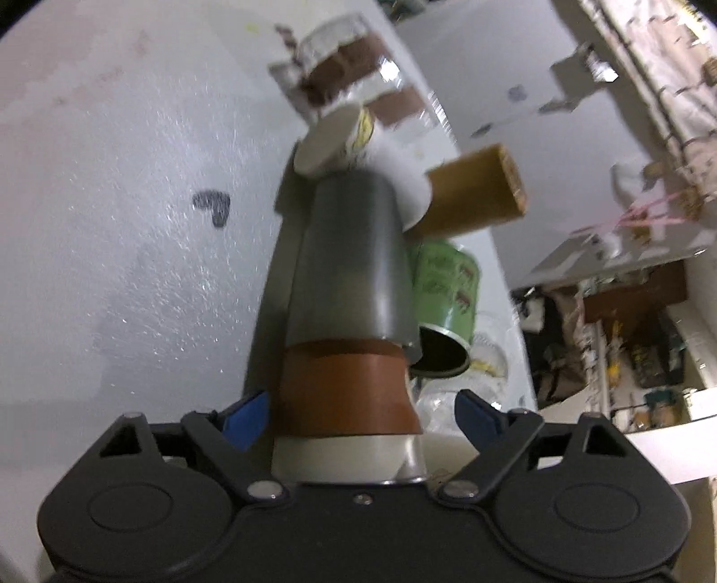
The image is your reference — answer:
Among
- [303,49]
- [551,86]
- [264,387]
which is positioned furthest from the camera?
[551,86]

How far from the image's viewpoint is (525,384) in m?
0.562

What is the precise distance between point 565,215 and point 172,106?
1.095 m

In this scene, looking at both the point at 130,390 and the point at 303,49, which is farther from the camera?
the point at 303,49

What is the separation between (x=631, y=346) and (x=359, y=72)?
3.480m

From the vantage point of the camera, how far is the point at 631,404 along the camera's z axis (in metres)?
1.932

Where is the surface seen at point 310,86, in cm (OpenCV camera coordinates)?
(-4.9, -20.1, 24.7)

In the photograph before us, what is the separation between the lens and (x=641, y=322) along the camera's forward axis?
2363mm

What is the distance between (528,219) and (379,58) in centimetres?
94.6

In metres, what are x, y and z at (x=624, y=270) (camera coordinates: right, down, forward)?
(0.873, -0.138, 0.870)

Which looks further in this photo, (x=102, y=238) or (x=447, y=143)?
(x=447, y=143)

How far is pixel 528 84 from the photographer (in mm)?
797

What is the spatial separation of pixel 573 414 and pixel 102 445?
2.183m

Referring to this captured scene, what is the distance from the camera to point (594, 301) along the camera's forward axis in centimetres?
257.6

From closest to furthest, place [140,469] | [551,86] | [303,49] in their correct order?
[140,469], [303,49], [551,86]

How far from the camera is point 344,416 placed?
0.430 feet

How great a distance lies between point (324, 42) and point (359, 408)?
264 millimetres

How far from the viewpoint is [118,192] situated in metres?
0.121

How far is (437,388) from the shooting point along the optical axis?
257 mm

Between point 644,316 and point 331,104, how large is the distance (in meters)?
3.384

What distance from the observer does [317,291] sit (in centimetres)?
15.8

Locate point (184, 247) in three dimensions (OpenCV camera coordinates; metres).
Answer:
(-0.091, -0.032, 0.149)

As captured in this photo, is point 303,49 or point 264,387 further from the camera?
point 303,49
